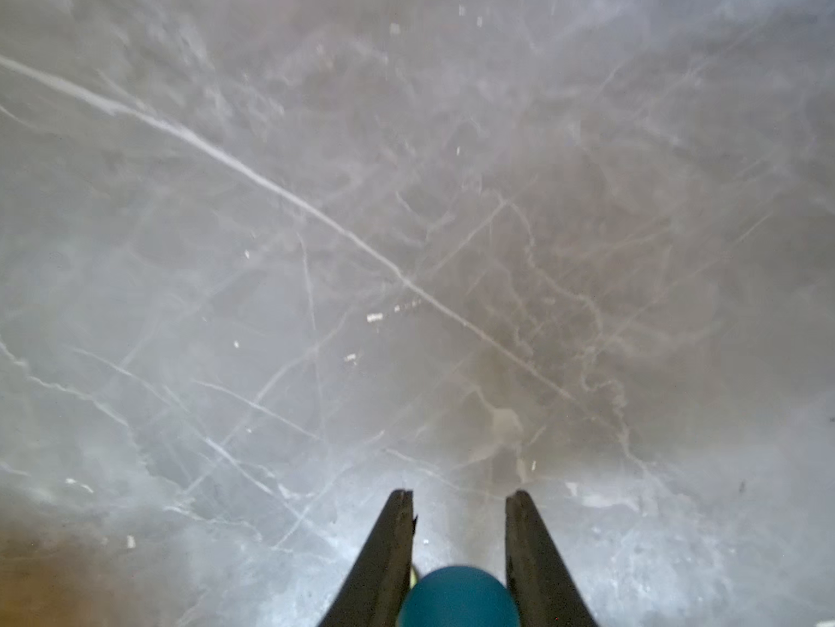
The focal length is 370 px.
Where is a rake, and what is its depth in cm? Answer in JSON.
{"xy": [456, 595], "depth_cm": 6.2}
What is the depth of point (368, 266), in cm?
14.9
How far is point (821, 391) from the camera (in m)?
0.132
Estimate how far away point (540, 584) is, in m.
0.063
